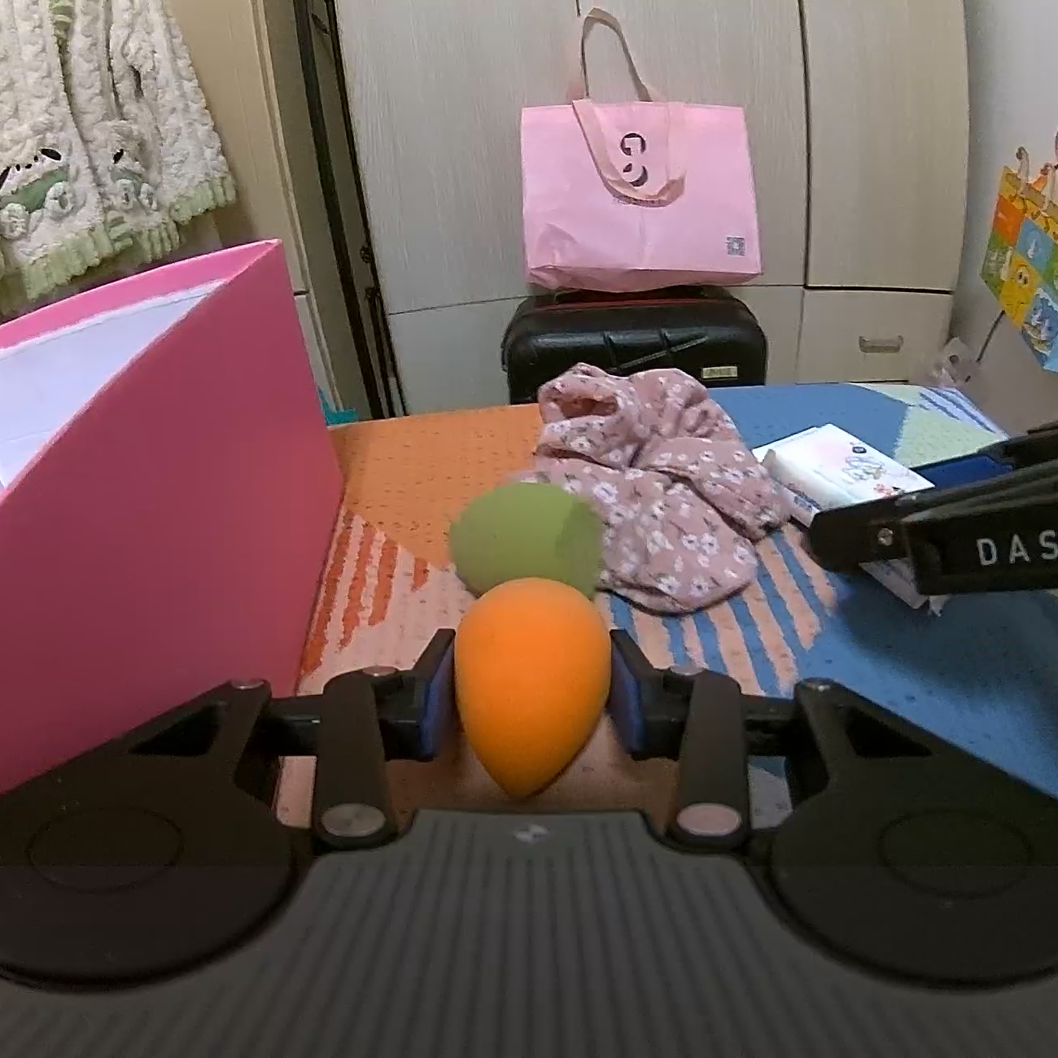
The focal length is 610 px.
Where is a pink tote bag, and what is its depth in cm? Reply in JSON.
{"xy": [640, 196], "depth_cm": 72.3}
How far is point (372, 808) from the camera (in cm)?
6.2
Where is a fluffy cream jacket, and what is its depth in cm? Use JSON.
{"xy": [61, 145], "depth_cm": 51.9}
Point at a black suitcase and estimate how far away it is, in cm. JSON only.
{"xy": [703, 332], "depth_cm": 73.9}
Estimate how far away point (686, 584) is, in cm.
17.7
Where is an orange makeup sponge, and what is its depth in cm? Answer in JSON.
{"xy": [531, 655], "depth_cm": 12.4}
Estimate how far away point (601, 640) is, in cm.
13.2
